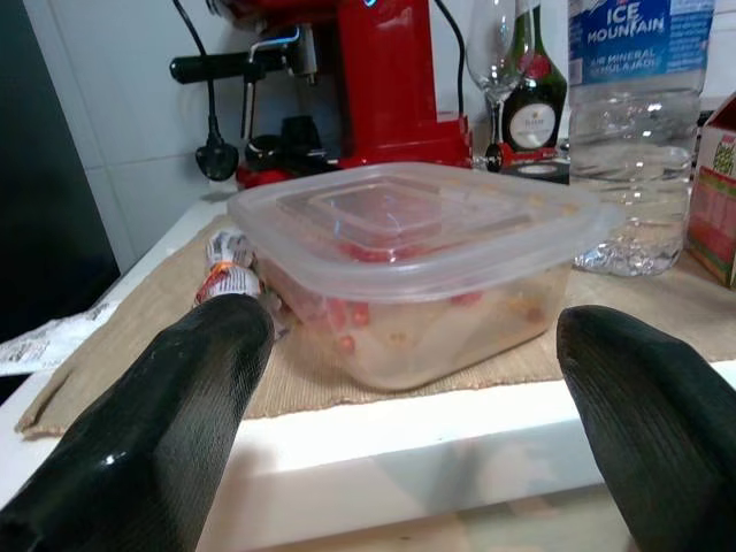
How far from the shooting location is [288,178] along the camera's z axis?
47.7cm

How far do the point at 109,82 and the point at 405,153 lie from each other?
411 mm

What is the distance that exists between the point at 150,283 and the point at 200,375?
26.5 centimetres

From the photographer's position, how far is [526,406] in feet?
0.566

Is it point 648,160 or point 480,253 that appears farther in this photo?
point 648,160

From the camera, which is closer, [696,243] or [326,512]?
[326,512]

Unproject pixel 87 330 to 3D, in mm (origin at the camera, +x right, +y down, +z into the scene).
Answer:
(-153, 28, 250)

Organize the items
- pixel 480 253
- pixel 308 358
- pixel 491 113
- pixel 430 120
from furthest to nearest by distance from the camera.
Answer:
pixel 491 113 → pixel 430 120 → pixel 308 358 → pixel 480 253

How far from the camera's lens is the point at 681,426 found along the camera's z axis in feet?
0.208

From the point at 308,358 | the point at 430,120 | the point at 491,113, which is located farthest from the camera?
the point at 491,113

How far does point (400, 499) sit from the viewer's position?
0.161m

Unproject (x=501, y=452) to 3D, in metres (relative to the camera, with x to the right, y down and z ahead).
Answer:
(0.045, 0.061, 0.164)

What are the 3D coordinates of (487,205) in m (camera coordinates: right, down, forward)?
(0.055, -0.035, 0.224)

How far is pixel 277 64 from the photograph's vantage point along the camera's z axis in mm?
504

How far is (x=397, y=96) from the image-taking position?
467 mm

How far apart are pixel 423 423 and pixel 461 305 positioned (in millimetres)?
45

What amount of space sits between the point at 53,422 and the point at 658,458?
0.208m

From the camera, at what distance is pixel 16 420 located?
0.623 ft

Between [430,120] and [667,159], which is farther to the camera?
[430,120]

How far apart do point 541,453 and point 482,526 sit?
45mm

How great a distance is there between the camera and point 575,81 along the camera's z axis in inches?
9.50

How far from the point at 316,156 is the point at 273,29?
0.150 meters

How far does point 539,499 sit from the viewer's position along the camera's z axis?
0.188 m
